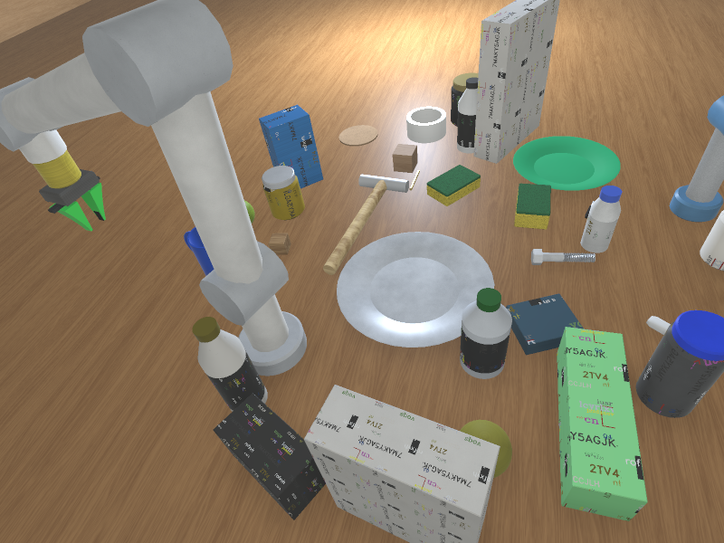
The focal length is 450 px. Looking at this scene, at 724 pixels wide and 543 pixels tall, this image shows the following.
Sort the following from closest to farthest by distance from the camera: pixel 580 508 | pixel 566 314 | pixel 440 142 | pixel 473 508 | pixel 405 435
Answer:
pixel 473 508 → pixel 405 435 → pixel 580 508 → pixel 566 314 → pixel 440 142

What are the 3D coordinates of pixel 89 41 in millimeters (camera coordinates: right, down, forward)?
(-217, -183, 357)

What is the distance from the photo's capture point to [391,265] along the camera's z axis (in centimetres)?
82.2

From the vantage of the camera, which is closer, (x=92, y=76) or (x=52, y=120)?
(x=92, y=76)

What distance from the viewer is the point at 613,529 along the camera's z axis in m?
0.494

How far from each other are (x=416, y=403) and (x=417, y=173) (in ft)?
1.855

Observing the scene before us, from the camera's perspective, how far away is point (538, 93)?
1020mm

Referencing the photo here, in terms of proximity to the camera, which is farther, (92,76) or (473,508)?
(92,76)

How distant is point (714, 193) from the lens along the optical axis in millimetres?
778

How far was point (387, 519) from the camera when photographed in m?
0.479

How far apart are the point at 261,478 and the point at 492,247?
0.554 m

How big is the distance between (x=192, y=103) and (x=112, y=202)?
845mm

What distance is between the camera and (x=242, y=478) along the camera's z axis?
585 mm

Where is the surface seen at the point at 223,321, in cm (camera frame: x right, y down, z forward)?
(-24.1, 8.8, 78.2)

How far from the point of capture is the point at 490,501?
529 mm

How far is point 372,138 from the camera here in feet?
3.792

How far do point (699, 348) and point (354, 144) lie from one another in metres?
0.872
